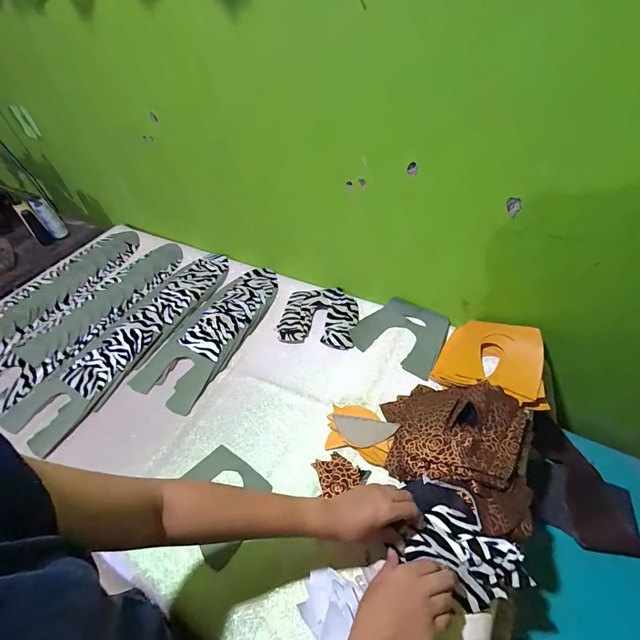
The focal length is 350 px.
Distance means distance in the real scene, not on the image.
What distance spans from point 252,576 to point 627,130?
2.420 feet

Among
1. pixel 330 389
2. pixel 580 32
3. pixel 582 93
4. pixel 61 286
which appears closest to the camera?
pixel 580 32

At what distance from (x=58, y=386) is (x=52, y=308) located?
0.823 feet

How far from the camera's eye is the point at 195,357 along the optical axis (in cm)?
70.1

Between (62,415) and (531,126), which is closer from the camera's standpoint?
(531,126)

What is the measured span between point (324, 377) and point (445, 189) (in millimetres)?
389

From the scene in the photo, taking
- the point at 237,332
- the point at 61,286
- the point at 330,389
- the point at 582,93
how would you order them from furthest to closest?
the point at 61,286, the point at 237,332, the point at 330,389, the point at 582,93

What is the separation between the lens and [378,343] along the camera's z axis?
69.0 cm

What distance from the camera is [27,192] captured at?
114.0 centimetres

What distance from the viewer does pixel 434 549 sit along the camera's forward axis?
427 millimetres

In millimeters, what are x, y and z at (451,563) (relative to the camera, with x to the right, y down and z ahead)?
(157, 291, 415)

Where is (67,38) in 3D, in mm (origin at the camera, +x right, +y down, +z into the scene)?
(-533, -594, 734)

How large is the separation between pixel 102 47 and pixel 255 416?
837 mm

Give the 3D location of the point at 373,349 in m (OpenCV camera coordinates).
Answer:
(0.105, 0.058, 0.684)

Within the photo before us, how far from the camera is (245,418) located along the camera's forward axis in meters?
0.61

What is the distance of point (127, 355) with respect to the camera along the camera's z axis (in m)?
0.72

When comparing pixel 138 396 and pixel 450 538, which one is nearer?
pixel 450 538

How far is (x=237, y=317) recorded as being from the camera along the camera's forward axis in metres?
0.76

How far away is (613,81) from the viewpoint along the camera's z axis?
0.40 meters

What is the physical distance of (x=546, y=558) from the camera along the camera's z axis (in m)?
0.53

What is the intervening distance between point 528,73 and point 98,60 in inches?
34.66

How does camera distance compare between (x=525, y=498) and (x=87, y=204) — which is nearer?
(x=525, y=498)

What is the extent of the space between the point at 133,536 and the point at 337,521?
216mm
